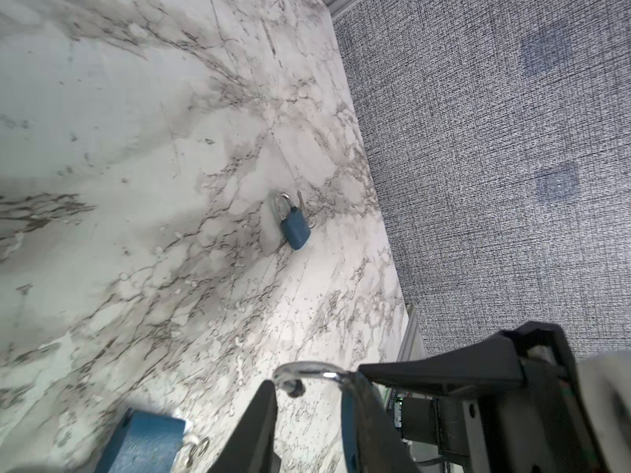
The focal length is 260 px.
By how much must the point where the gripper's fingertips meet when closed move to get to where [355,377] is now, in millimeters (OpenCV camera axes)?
(17, -3, 5)

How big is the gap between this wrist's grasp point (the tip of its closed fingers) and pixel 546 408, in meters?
0.106

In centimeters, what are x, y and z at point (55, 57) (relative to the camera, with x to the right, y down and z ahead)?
(-15.2, -9.8, 15.6)

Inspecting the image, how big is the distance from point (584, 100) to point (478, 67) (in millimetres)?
189

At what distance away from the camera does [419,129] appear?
62.1 cm

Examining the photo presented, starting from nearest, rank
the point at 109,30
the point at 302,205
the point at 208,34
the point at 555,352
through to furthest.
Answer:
the point at 555,352, the point at 109,30, the point at 208,34, the point at 302,205

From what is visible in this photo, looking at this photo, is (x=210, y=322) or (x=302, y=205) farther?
(x=302, y=205)

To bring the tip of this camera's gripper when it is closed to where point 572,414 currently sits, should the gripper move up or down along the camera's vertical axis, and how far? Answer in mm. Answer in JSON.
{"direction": "down", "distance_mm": 19}

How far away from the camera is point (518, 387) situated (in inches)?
4.97

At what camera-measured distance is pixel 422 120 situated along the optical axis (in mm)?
613

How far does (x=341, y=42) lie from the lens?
2.130ft

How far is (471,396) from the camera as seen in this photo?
149 millimetres

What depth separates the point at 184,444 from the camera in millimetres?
173

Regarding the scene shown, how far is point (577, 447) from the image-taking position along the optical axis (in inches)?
4.20

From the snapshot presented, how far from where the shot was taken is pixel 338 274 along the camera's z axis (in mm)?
400

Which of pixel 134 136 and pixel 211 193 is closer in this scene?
pixel 134 136

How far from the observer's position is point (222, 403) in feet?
0.661

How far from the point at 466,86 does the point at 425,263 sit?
38.2 cm

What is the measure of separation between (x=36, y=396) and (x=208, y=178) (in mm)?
164

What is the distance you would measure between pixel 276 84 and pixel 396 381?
34.7cm

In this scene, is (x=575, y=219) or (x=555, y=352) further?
(x=575, y=219)

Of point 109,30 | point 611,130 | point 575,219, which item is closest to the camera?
point 109,30

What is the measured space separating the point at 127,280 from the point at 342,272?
0.976ft

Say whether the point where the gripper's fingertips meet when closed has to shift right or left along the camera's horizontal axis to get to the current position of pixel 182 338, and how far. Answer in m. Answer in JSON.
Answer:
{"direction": "left", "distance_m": 0.093}

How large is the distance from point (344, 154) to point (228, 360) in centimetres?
39.9

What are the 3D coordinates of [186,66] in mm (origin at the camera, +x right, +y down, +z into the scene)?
(-113, -139, 234)

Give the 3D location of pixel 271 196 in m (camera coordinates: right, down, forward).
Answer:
(-0.050, -0.042, 0.301)
